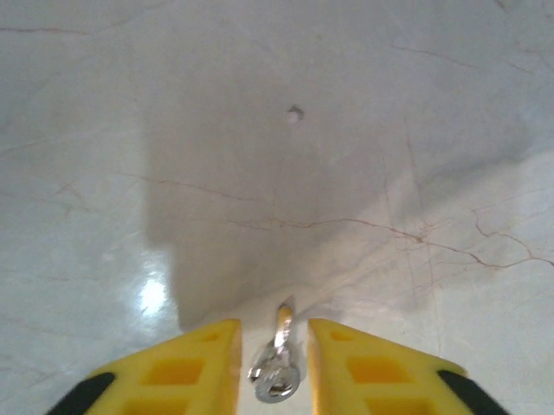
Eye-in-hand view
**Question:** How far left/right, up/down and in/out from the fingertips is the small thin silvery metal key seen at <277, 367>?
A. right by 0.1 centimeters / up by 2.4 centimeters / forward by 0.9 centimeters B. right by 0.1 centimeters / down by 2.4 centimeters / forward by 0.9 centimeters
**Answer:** B.

